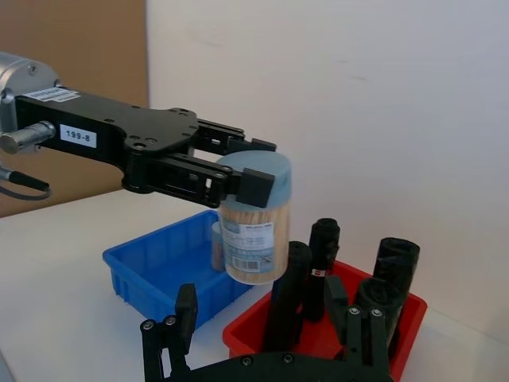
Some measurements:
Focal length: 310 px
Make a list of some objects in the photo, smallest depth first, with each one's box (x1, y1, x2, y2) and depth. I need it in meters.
clear plastic container: [218, 150, 292, 285]; 0.196 m
black bottle: [355, 277, 406, 345]; 0.296 m
black bottle: [373, 237, 420, 298]; 0.363 m
black bottle: [262, 241, 312, 352]; 0.369 m
red plastic bin: [223, 261, 427, 382]; 0.375 m
black bottle: [303, 218, 340, 322]; 0.415 m
blue plastic bin: [103, 210, 251, 327]; 0.539 m

